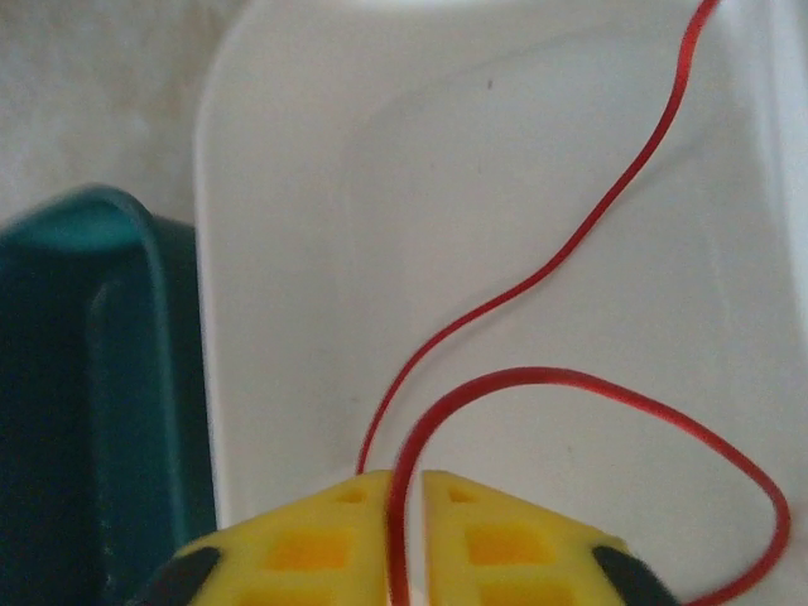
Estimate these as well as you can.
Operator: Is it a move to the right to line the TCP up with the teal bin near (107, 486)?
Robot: No.
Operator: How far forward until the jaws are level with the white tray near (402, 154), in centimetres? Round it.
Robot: 14 centimetres.
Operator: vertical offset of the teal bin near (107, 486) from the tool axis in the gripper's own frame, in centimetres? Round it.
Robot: 15 centimetres down.
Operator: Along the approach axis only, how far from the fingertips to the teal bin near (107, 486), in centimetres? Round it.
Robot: 14 centimetres.
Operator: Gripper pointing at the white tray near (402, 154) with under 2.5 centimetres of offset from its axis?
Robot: No.
